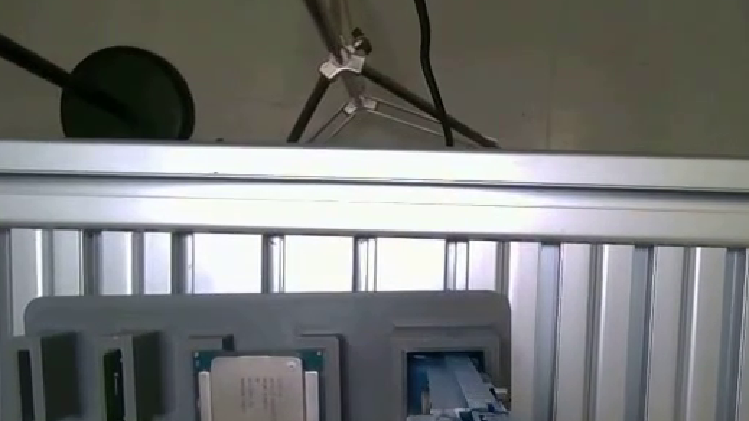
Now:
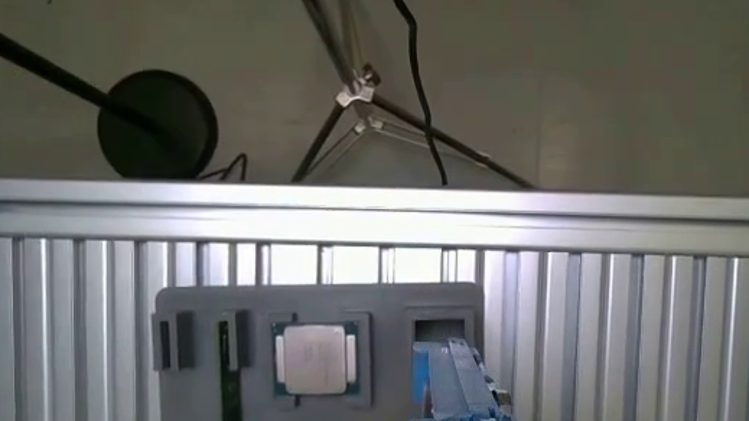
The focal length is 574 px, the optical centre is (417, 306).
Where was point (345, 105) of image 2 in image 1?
[331, 78]
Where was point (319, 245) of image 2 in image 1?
[266, 235]
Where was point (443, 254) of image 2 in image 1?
[450, 248]
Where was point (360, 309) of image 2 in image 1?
[325, 330]
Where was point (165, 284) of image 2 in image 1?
[40, 292]
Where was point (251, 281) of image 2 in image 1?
[167, 288]
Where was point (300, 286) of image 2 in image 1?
[238, 295]
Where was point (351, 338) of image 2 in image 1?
[312, 375]
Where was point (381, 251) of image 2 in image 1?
[357, 244]
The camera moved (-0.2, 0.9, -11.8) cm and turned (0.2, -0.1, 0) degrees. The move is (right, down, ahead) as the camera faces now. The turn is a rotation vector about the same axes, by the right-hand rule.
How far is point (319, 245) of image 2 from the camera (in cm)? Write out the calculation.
In image 1: (266, 235)
Lens distortion: small
Corrected for the turn = (266, 235) rotated by (-0.2, 0.1, 0) degrees = (267, 237)
Shift in x = 267 - 319 = -52 px
Pixels from centre = 267 - 417 = -150 px
Depth = (focal length × move right - pixels from centre × move ahead) / shift = (574 × (-0.2) - (-150) × (-11.8)) / (-52) = (-114.8 - 1770) / (-52) = -1884.8 / (-52) = 36.2 cm
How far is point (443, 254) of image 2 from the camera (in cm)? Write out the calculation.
In image 1: (450, 248)
Lens distortion: small
Corrected for the turn = (450, 248) rotated by (-0.2, 0.1, 0) degrees = (451, 250)
Shift in x = 451 - 443 = 8 px, too small to triangulate
Depth by eye ≈ 36.4 cm
